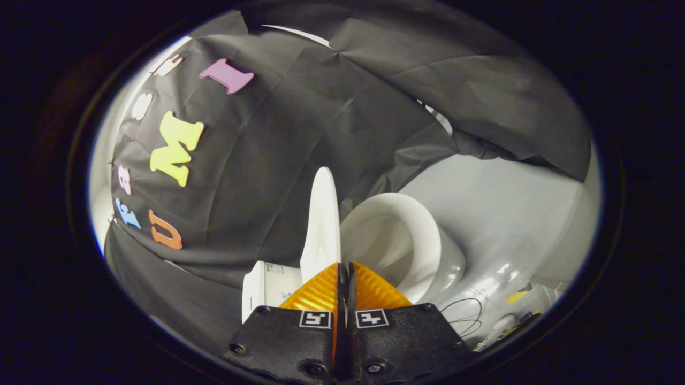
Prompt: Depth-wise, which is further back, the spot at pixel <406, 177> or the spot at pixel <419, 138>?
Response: the spot at pixel <406, 177>

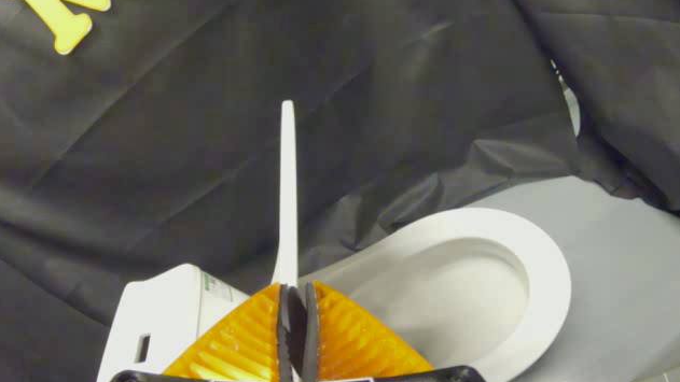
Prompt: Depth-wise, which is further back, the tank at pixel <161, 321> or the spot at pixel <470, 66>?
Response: the spot at pixel <470, 66>

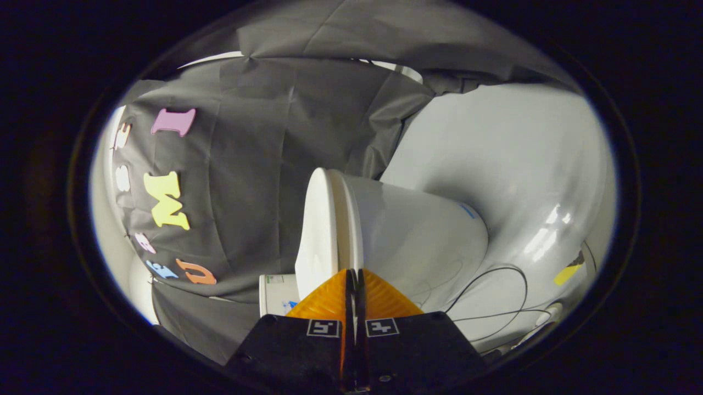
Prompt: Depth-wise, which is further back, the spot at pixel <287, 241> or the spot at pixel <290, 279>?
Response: the spot at pixel <287, 241>

